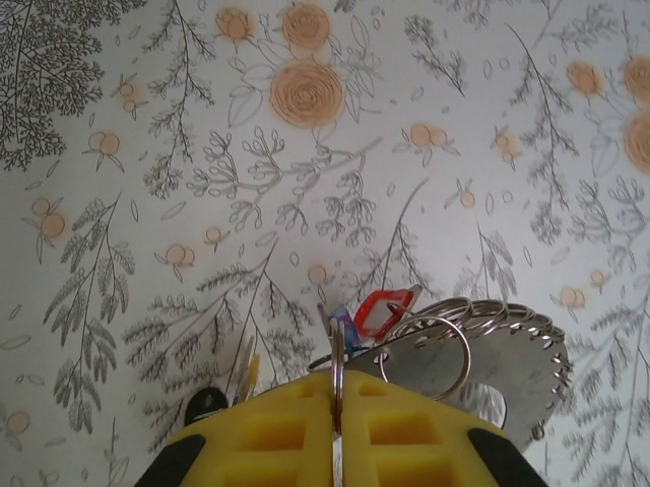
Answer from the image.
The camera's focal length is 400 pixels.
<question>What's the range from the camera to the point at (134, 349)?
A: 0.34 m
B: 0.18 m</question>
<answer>B</answer>
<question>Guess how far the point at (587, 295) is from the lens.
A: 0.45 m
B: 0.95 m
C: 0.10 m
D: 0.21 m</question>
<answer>D</answer>
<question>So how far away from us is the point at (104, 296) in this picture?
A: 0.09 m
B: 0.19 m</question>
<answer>B</answer>
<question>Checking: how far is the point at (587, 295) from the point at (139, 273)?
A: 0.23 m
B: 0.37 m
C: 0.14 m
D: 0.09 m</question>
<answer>A</answer>
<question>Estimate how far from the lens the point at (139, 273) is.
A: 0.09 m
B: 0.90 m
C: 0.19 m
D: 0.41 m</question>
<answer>C</answer>
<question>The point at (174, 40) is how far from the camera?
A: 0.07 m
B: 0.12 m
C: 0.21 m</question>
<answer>C</answer>
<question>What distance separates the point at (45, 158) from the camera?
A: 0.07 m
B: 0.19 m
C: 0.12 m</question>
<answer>B</answer>
